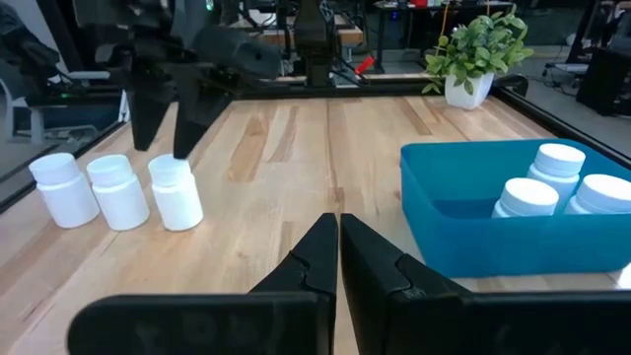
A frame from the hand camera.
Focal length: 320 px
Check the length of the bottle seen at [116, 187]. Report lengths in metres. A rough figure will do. It measures roughly 0.08 metres.
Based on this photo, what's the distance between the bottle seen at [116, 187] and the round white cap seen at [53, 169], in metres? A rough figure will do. Somewhere around 0.06 metres.
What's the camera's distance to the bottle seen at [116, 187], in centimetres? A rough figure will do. Around 31 centimetres.
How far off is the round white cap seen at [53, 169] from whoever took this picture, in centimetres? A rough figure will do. Its depth is about 30 centimetres.
